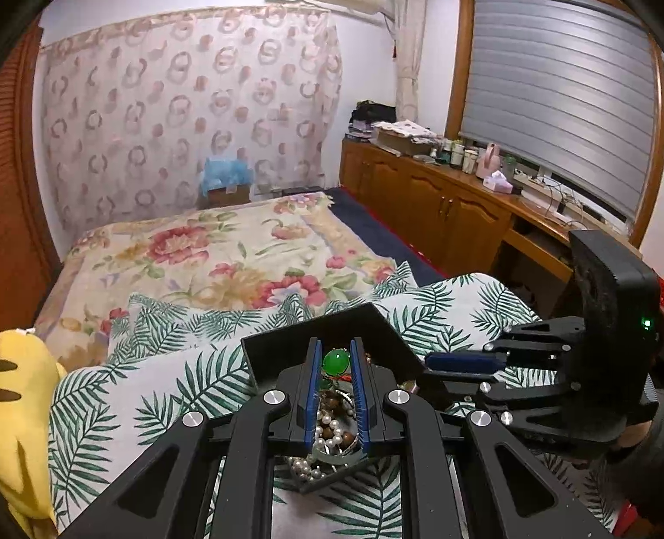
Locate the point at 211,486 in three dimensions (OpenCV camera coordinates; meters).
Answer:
(-0.036, 0.063, 0.052)

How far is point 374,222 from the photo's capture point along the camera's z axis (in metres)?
1.200

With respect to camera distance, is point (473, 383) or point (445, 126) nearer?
point (473, 383)

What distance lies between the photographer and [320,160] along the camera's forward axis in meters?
2.070

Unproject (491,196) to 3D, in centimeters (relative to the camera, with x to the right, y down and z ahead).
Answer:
(78.4, -36.8, 111.3)

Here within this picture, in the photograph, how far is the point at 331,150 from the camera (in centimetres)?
209.4

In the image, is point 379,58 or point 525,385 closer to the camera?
point 525,385

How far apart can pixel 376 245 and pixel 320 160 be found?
4.276 feet

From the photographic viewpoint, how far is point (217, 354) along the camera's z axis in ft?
0.805

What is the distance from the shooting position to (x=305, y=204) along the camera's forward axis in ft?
4.305

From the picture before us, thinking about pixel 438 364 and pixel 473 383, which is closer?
pixel 473 383

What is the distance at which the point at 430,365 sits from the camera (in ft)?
0.587

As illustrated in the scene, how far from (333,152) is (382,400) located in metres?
2.282

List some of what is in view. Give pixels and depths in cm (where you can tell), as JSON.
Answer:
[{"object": "green stone pendant", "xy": [336, 362], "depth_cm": 12.4}, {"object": "yellow plush toy", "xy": [21, 414]}]

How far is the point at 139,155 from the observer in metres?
1.346

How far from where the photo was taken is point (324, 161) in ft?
6.949

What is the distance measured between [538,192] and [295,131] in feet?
5.651

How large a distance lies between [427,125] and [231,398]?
215.0cm
